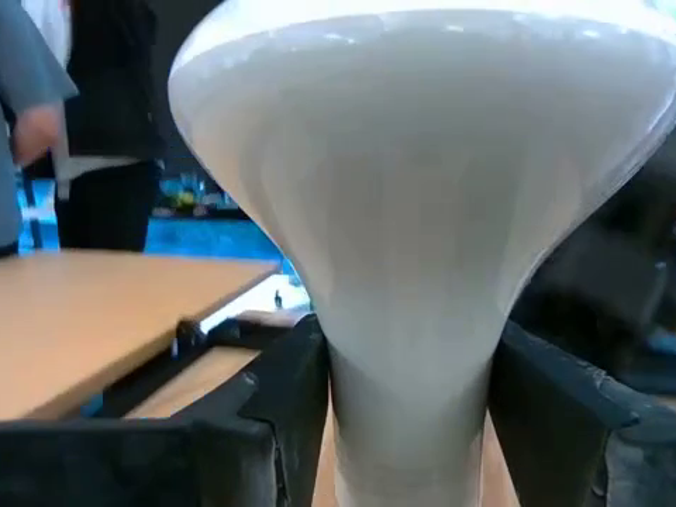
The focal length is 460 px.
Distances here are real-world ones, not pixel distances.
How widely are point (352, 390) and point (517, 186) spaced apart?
0.05 m

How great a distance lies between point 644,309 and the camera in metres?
0.18

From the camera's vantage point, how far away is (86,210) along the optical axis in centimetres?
140.9

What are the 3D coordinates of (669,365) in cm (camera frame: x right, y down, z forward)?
(41.0, 13.9, 54.3)

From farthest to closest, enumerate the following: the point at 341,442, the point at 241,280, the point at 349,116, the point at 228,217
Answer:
the point at 228,217, the point at 241,280, the point at 341,442, the point at 349,116

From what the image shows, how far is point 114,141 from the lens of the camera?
4.584 feet

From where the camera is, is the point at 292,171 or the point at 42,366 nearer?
the point at 292,171

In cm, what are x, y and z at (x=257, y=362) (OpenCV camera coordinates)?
(-1.4, 1.9, 7.8)

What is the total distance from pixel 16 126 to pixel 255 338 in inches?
35.46

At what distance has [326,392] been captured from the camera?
9.4cm

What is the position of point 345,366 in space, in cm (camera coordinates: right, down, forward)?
(0.2, 2.2, 8.7)

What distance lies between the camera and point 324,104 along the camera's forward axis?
61 mm

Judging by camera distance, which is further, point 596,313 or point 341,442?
point 596,313

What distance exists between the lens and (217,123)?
0.07 m

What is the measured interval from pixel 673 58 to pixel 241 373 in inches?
3.13

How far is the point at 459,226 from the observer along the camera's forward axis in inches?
2.62

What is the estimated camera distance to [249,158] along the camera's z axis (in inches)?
2.78

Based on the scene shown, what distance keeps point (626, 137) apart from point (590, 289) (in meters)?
0.14

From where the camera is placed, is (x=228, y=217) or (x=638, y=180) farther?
(x=228, y=217)

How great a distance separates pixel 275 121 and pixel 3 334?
817 millimetres

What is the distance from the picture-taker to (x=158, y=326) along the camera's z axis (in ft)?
2.38

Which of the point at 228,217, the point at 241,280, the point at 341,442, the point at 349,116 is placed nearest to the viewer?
the point at 349,116

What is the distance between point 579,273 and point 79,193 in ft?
4.95
